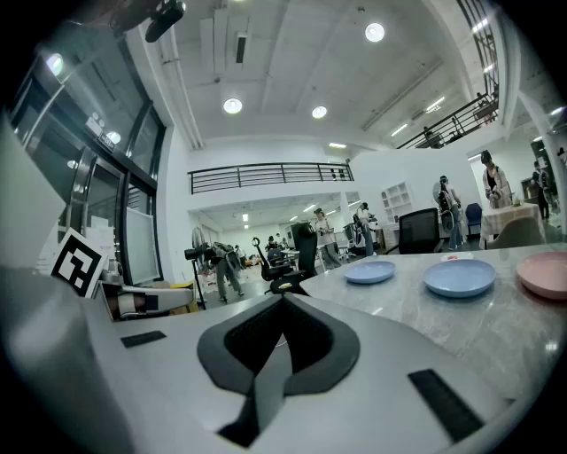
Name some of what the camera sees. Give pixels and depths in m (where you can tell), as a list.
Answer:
- pink plate (543, 273)
- blue plates (371, 273): 0.541 m

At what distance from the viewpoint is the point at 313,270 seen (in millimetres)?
1433

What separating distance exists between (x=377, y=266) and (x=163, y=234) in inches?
128.65

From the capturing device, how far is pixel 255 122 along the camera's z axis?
161.61 inches

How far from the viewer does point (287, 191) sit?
13.391 feet

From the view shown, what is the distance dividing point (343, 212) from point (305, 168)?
2.10 meters

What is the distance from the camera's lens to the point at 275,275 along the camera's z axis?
2219mm

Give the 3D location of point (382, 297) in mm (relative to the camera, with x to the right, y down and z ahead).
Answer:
(308, 219, 343)

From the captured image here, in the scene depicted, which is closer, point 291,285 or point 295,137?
point 291,285

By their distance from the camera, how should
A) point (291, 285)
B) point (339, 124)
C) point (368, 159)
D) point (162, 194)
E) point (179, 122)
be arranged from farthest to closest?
1. point (339, 124)
2. point (368, 159)
3. point (179, 122)
4. point (162, 194)
5. point (291, 285)

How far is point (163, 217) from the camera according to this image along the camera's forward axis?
2156 mm

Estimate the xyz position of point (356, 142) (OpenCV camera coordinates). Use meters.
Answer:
(3.438, -4.155, 5.353)

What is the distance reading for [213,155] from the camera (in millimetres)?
3809

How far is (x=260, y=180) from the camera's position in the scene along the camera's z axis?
4.05 metres

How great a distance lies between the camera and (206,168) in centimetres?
367.8

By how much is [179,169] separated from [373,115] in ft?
26.21

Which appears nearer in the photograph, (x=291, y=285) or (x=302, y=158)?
(x=291, y=285)

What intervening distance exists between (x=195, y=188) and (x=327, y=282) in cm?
436.9
